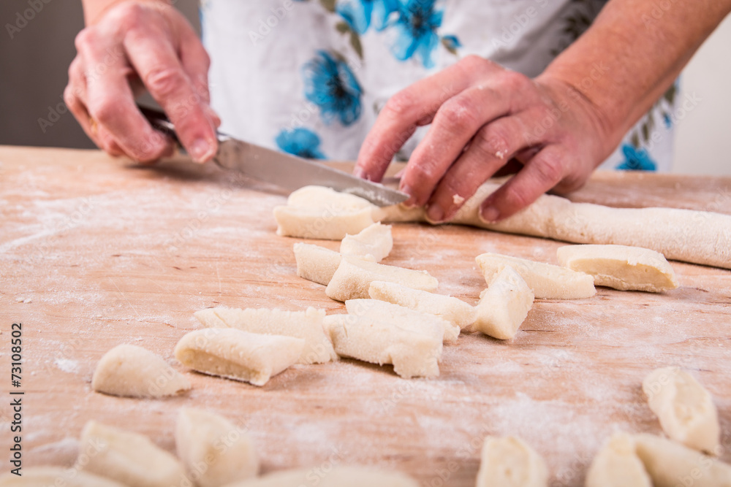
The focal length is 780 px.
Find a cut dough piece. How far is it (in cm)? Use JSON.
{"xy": [278, 327], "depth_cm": 31.2}
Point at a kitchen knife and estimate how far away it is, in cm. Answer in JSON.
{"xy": [282, 166], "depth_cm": 49.0}
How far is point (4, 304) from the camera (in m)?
0.336
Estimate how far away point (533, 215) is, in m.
0.434
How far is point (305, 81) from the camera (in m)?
0.596
